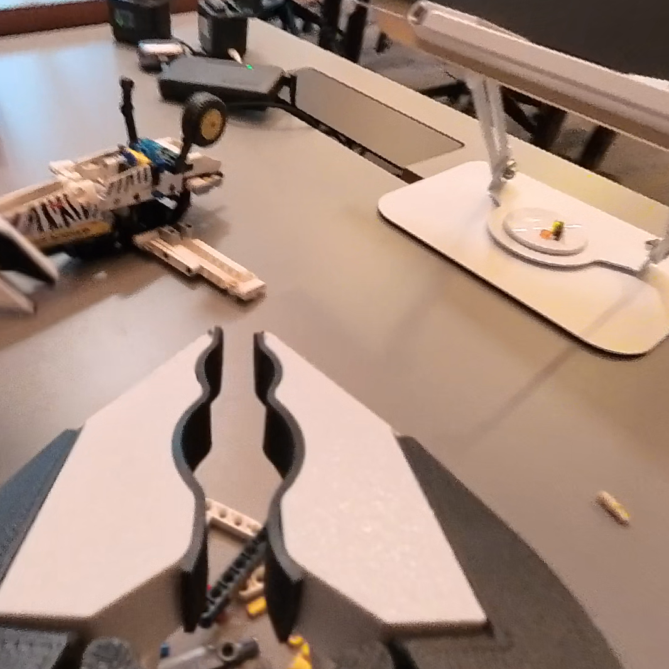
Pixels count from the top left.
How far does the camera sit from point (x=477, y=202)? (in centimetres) 48.2 cm.
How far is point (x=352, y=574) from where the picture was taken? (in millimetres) About 68 mm.
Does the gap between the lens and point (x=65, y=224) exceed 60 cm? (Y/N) N
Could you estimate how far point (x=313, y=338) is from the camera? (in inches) It's 12.9 in away.
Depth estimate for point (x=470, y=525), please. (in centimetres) Point (x=470, y=525) sits about 7.9 cm away.
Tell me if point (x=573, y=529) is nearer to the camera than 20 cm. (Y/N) N
